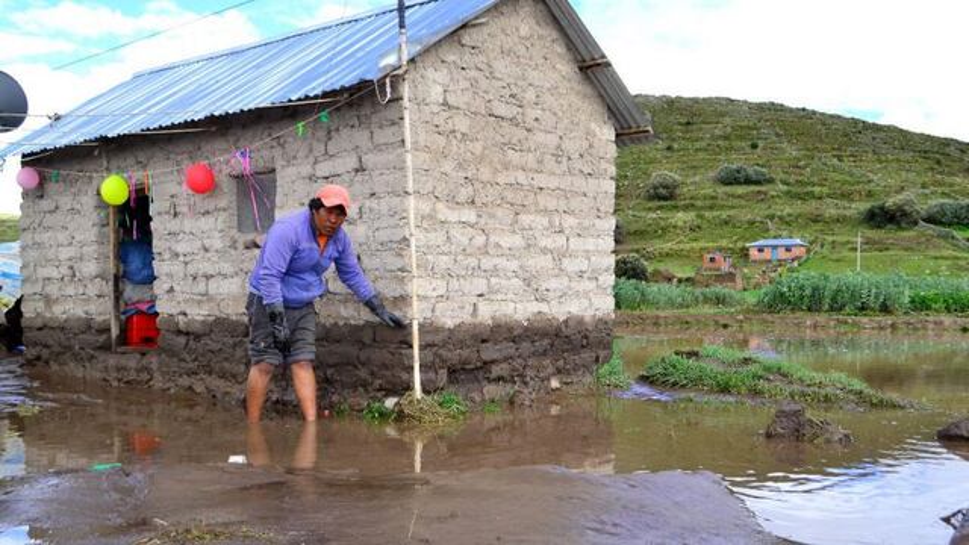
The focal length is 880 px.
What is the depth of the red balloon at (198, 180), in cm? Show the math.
Opposite edges: (200, 161), (200, 194)
Real span ≈ 31.5 cm
Span in the image = 194 − 161 = 33 px
Depth = focal length × real span / span in the image = 880 × 31.5 / 33 = 840.0 cm
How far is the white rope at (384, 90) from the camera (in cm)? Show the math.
Opposite edges: (383, 76), (384, 104)
Real span ≈ 22.5 cm
Span in the image = √((384 − 383)² + (104 − 76)²) = 28 px
Depth = focal length × real span / span in the image = 880 × 22.5 / 28 = 707.1 cm
